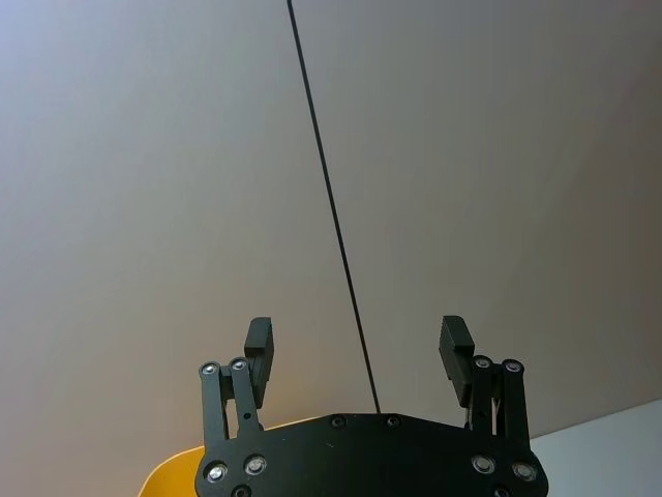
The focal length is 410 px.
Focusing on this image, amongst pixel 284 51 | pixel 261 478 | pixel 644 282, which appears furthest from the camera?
pixel 644 282

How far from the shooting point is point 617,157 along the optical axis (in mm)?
438

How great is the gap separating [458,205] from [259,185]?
8.12 inches

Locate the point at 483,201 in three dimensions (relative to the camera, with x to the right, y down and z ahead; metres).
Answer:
(0.159, -0.050, 0.428)

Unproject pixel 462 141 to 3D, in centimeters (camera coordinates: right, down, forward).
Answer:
(13.2, -10.9, 41.2)

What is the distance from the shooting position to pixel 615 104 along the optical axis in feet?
1.395

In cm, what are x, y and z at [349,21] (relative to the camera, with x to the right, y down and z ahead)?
(1.5, -21.2, 37.6)

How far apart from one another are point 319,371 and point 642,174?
0.418 meters

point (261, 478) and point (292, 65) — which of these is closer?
point (261, 478)

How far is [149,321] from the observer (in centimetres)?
40.7

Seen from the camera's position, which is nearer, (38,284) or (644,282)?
(38,284)

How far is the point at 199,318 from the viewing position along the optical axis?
1.356ft

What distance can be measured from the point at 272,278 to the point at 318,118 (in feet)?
0.538

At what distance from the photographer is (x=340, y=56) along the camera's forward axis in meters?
0.382

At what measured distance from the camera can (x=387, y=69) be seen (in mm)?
389

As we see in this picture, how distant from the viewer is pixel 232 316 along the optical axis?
41.7 cm

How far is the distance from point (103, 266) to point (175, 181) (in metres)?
0.108

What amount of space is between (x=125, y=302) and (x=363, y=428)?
1.167 ft

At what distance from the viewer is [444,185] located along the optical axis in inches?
16.50

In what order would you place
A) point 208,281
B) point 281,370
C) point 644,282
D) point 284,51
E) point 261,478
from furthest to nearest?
point 644,282, point 281,370, point 208,281, point 284,51, point 261,478

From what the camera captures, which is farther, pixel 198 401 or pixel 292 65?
pixel 198 401

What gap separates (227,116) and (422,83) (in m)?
0.191

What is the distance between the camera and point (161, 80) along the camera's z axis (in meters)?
0.366
